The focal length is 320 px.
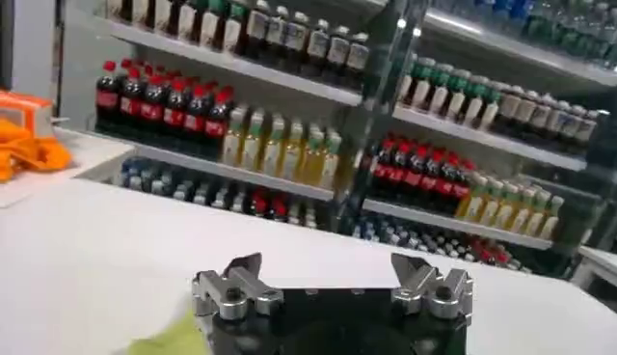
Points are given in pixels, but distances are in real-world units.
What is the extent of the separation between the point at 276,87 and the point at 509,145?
3.162ft

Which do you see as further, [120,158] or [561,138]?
[561,138]

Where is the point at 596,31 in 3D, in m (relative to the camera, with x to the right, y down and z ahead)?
(1.092, -0.572, 1.208)

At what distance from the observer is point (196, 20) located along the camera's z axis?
1043 millimetres

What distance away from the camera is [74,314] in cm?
32.3

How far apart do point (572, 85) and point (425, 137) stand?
0.643 meters

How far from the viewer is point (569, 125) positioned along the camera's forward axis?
1.265 meters

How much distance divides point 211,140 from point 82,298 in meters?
0.833

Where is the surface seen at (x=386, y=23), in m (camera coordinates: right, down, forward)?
(0.258, -0.531, 1.065)

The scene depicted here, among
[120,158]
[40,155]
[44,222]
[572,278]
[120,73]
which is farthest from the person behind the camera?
[572,278]

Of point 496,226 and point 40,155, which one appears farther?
point 496,226

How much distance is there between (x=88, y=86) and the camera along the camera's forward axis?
1.338 m

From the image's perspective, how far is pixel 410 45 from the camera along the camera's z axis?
0.992 meters

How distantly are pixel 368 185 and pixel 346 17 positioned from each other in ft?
2.333

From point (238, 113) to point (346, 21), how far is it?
62.0 centimetres

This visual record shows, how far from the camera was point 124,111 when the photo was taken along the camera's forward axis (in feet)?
3.460

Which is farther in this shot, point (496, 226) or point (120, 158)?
point (496, 226)

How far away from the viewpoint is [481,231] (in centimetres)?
129.1

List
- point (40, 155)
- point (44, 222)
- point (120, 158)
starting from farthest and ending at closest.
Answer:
1. point (120, 158)
2. point (40, 155)
3. point (44, 222)

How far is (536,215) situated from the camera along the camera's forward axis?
1324 mm

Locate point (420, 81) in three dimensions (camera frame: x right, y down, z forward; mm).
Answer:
(410, -368, 1165)

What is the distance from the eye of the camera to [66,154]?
2.098ft

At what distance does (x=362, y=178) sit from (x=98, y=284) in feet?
2.809
